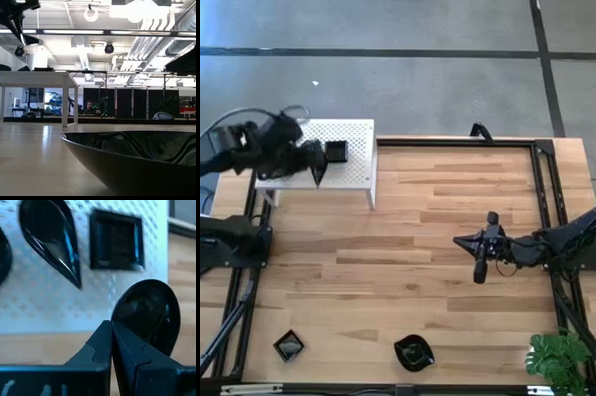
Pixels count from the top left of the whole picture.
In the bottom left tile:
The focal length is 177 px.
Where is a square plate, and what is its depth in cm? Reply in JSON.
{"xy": [116, 240], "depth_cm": 21.3}
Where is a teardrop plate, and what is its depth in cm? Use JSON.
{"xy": [52, 237], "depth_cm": 18.0}
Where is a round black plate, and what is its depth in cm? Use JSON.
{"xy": [147, 317], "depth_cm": 13.1}
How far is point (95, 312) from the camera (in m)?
0.208
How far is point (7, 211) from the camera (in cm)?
17.7
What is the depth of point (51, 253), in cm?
18.0
